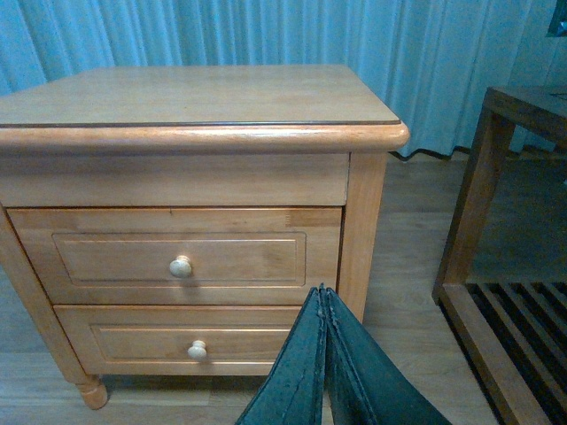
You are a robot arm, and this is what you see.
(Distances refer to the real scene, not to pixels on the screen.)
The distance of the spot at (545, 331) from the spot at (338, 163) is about 0.65 m.
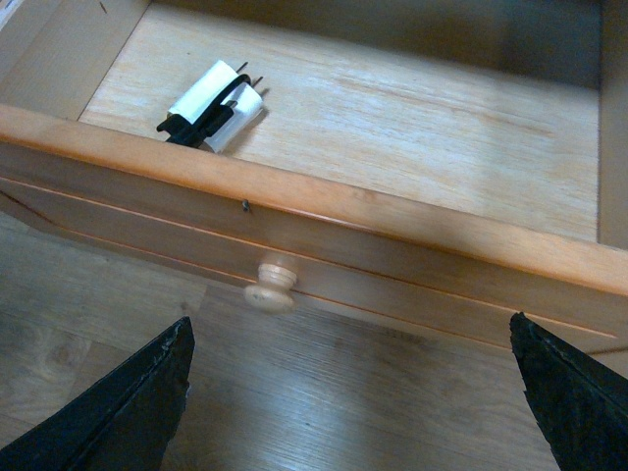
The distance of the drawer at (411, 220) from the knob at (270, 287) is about 0.07 m.
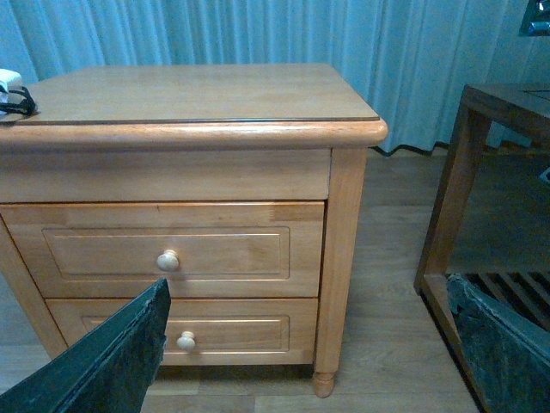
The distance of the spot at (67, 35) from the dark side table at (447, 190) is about 1.37 m.
